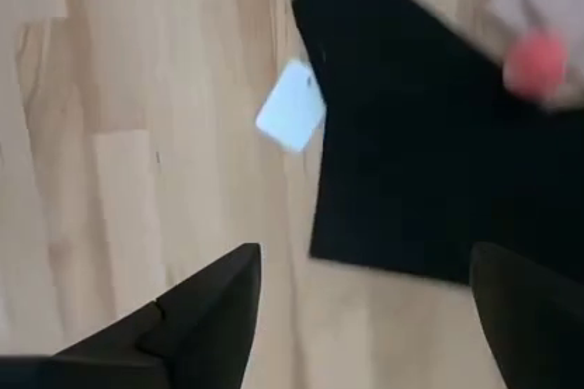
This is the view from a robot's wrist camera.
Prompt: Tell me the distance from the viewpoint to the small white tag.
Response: 0.287 metres

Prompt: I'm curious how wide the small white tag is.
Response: 0.035 metres

